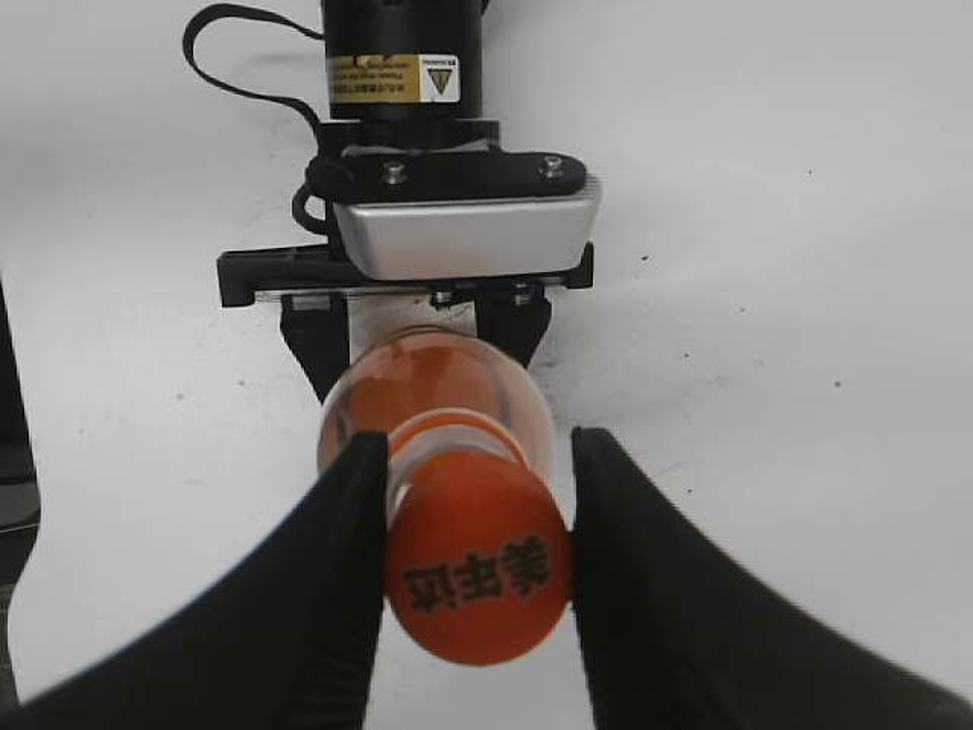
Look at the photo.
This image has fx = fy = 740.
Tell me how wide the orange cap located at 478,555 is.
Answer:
2.5 cm.
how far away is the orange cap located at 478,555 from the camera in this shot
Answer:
10.1 cm.
